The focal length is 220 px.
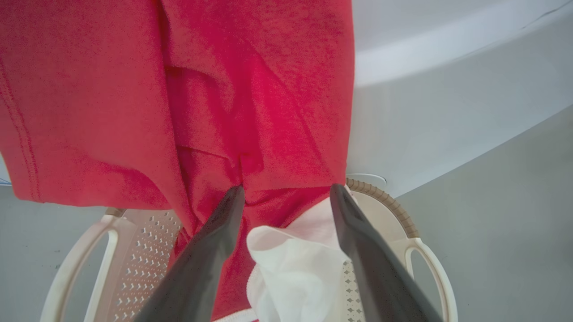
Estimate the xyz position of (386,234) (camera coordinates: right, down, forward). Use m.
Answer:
(0.114, 0.074, 0.247)

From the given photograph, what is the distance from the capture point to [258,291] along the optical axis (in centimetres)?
17.6

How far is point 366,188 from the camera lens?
0.791 feet

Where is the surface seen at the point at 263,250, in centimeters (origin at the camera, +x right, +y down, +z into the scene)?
(-1.8, 6.0, 16.0)

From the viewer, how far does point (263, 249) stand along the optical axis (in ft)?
0.527

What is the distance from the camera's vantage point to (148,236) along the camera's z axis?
19.2 cm

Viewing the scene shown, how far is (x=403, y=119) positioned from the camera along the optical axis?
165mm

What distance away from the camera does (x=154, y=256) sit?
197 mm

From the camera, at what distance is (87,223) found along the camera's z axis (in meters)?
0.259

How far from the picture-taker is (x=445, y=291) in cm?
18.7

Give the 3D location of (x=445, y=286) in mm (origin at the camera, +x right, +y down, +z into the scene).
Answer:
(143, 106, 189)

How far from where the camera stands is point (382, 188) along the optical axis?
267 millimetres
